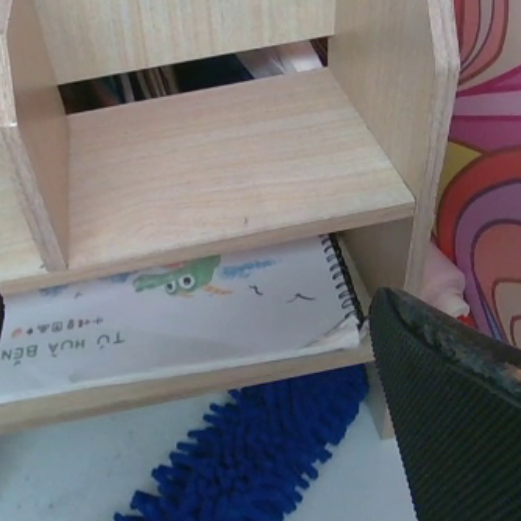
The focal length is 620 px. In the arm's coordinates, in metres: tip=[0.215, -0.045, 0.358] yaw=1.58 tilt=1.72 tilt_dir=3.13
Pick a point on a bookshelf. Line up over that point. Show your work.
Bookshelf: pixel (46, 200)
Where the gripper would land: (225, 495)
Gap right in the image ≈ -0.076 m
Gap up in the image ≈ 0.121 m
Image right, in the arm's axes = (cos(yaw), sin(yaw)) = (cos(1.58), sin(1.58)) = (-0.009, 1.000)
Image up, in the arm's axes = (-sin(yaw), cos(yaw)) = (-1.000, -0.009)
Move = gap right × image right + gap up × image up = -0.076 × (-0.009, 1.000) + 0.121 × (-1.000, -0.009) = (-0.120, -0.077) m
Goal = tip + move = (0.215, -0.045) + (-0.120, -0.077) = (0.095, -0.122) m
Length of the move = √((-0.120)² + (-0.077)²) = 0.143 m
Already lined up (within 0.02 m)? 0.143 ≥ 0.02, so no
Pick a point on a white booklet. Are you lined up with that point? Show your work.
White booklet: pixel (272, 303)
Where the gripper would land: (225, 495)
Gap right in the image ≈ 0.028 m
Gap up in the image ≈ 0.177 m
Image right, in the arm's axes = (cos(yaw), sin(yaw)) = (cos(1.58), sin(1.58)) = (-0.009, 1.000)
Image up, in the arm's axes = (-sin(yaw), cos(yaw)) = (-1.000, -0.009)
Move = gap right × image right + gap up × image up = 0.028 × (-0.009, 1.000) + 0.177 × (-1.000, -0.009) = (-0.177, 0.026) m
Goal = tip + move = (0.215, -0.045) + (-0.177, 0.026) = (0.038, -0.019) m
Length of the move = √((-0.177)² + 0.026²) = 0.179 m
Lined up (within 0.02 m)? 0.179 ≥ 0.02, so no
